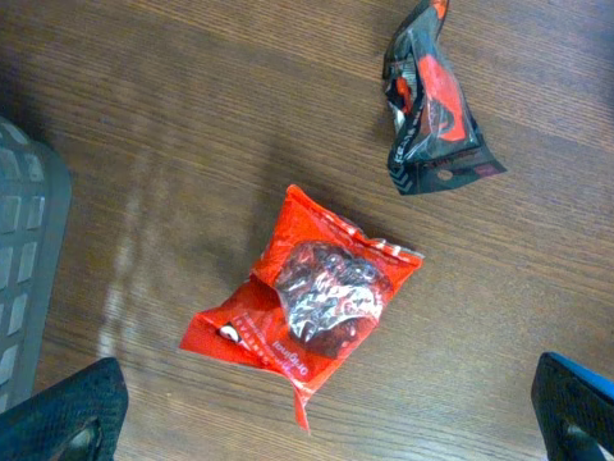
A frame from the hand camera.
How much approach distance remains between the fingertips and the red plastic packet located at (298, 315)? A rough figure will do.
Looks like 16 cm.
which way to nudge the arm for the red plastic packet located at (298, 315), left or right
Left, as far as I can tell.
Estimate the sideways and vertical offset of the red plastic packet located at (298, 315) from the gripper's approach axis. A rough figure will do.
It's 2 cm left and 10 cm down.
